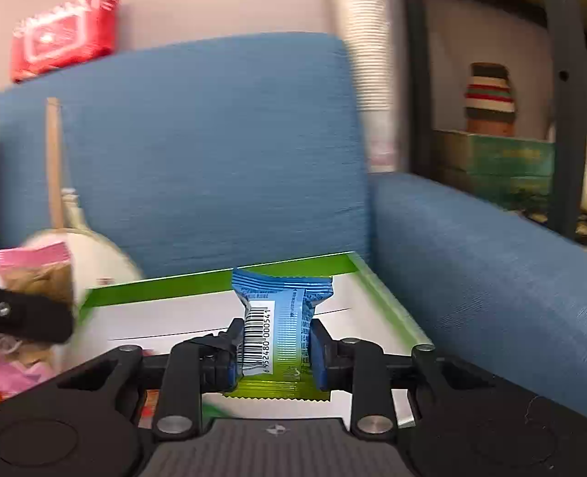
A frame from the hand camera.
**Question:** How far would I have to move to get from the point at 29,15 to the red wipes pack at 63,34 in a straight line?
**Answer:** Just about 0.141 meters.

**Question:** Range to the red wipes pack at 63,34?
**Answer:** Around 0.309 meters.

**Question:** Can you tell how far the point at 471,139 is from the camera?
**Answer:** Somewhere near 0.356 meters.

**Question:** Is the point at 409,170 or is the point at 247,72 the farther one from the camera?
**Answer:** The point at 409,170, by depth.

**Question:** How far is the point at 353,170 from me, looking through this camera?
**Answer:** I'd say 0.351 meters.

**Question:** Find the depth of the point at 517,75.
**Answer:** The camera is 0.443 meters from the point at 517,75.

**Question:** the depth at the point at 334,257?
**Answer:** 0.332 meters from the camera.

